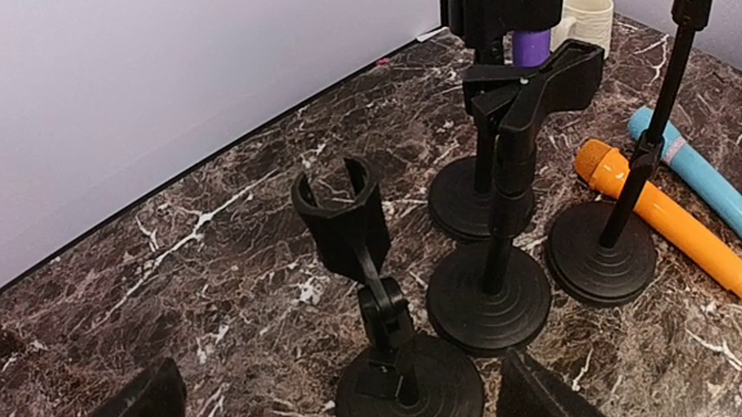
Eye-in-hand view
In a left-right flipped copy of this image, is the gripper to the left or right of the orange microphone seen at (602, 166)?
right

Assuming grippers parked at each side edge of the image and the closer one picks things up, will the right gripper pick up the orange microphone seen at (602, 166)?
yes

